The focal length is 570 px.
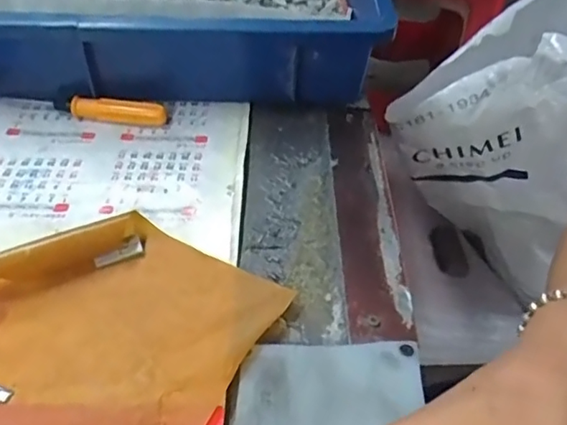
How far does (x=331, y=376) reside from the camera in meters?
0.288

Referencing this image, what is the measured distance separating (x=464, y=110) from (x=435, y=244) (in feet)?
1.420

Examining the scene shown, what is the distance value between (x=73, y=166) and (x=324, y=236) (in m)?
0.179

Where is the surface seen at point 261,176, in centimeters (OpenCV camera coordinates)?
(-1.5, -2.4, 39.5)

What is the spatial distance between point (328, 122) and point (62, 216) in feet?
0.662

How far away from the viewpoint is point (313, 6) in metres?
0.541

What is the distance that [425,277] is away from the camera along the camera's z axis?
3.458 feet

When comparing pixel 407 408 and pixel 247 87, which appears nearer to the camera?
pixel 407 408

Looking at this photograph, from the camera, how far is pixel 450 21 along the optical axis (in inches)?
48.58

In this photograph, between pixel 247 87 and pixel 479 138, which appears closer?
pixel 247 87

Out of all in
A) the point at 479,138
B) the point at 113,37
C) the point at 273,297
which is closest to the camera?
the point at 273,297

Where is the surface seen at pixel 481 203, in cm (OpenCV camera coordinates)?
(29.8, -1.3, 86.0)

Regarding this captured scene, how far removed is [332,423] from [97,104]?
0.936 feet

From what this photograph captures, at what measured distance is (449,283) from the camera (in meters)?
1.071

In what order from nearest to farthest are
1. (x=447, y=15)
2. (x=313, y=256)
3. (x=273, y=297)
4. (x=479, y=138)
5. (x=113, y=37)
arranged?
(x=273, y=297), (x=313, y=256), (x=113, y=37), (x=479, y=138), (x=447, y=15)

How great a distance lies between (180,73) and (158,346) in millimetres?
218

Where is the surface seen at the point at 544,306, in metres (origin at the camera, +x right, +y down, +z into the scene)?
(0.119, 0.043, 0.261)

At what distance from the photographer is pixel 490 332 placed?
1.019 metres

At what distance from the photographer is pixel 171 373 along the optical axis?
0.959 ft

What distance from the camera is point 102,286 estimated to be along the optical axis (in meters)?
0.330

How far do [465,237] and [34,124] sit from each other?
0.945 metres

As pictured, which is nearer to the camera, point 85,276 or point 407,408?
point 407,408

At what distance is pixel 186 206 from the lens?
0.371m
